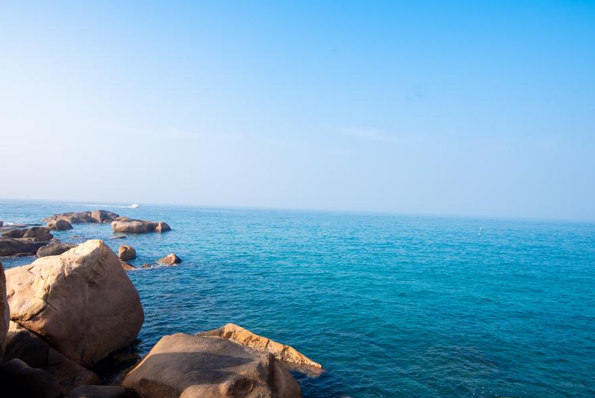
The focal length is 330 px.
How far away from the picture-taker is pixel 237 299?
21.1m

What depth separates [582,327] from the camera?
1933cm

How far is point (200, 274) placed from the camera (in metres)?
27.6

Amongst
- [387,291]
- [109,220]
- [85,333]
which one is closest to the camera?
[85,333]

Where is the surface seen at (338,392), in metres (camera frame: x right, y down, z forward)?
(1.42, 6.65, 11.18)

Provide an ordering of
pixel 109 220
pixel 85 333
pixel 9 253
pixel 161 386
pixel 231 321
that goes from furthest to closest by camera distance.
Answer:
pixel 109 220, pixel 9 253, pixel 231 321, pixel 85 333, pixel 161 386

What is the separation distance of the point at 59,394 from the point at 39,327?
3.10 metres

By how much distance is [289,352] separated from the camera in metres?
13.0

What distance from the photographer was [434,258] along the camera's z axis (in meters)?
42.6

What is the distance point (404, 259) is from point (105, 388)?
3711cm

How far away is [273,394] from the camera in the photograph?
927 cm

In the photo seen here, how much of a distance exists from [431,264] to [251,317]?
2657cm

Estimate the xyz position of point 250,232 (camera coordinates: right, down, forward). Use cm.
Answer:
(-966, 701, 6684)

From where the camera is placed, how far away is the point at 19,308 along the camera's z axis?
34.6ft

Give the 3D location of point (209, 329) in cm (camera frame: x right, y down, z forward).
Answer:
(-433, 646, 1603)

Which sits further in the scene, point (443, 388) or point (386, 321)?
point (386, 321)

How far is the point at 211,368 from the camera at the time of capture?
9.25m

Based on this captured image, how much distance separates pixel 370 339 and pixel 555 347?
920 cm

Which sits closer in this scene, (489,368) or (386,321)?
(489,368)

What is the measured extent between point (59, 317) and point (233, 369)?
20.7 feet

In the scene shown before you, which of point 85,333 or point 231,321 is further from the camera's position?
point 231,321

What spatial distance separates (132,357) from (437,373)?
11.9m

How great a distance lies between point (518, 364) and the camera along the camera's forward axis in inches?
553
